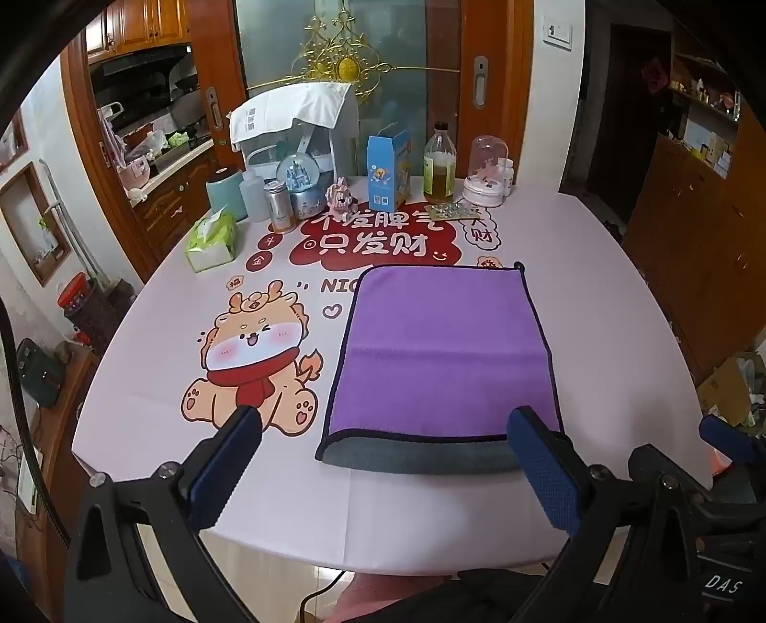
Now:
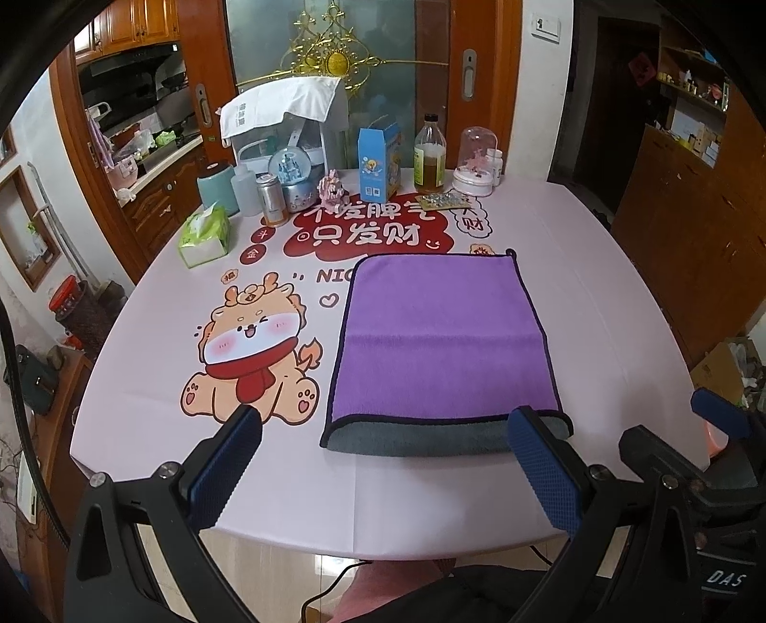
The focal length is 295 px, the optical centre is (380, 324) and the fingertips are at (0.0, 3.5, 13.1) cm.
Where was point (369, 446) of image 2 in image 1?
[364, 462]
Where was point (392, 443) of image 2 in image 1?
[388, 459]
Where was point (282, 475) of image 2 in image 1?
[277, 485]
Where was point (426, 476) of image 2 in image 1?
[422, 494]
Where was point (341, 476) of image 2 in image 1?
[335, 489]
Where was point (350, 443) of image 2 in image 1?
[345, 457]
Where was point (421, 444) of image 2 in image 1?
[418, 461]
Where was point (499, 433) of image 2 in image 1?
[498, 453]
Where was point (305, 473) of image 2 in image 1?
[300, 484]
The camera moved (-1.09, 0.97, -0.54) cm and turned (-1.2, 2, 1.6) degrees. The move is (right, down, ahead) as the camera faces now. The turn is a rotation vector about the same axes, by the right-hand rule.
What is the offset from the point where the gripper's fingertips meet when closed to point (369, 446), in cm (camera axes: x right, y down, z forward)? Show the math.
In image 1: (364, 462)
Lens distortion: small
Without the rotation = (364, 462) rotated by (1.2, -2, -1.6) degrees = (358, 455)
Disparity in x = 358 - 369 = -11 px
Pixels from centre = 358 - 380 = -22 px
Depth = (focal length * move right - pixels from centre * move ahead) / disparity = (295 * (-1.09) - (-22) * (-0.54)) / (-11) = (-321.55 - 11.88) / (-11) = -333.43 / (-11) = 30.3 cm
Right of the camera ≈ -1.3 cm
Down from the camera ≈ 13.4 cm
From the fingertips = (right, down, depth) - fingertips = (-1.3, 13.4, 30.3) - (0.0, 3.5, 13.1) = (-1.3, 9.9, 17.2) cm
Between the fingers? no
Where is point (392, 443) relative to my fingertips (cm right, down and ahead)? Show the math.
In image 1: (388, 459)
Lens distortion: small
Without the rotation = (388, 459) rotated by (1.2, -2, -1.6) degrees = (381, 451)
Disparity in x = 381 - 392 = -11 px
Pixels from centre = 381 - 380 = 1 px
Depth = (focal length * move right - pixels from centre * move ahead) / disparity = (295 * (-1.09) - 1 * (-0.54)) / (-11) = (-321.55 - (-0.54)) / (-11) = -321.01 / (-11) = 29.2 cm
Right of the camera ≈ 1.3 cm
Down from the camera ≈ 12.5 cm
From the fingertips = (right, down, depth) - fingertips = (1.3, 12.5, 29.2) - (0.0, 3.5, 13.1) = (1.3, 9.0, 16.1) cm
Between the fingers? no
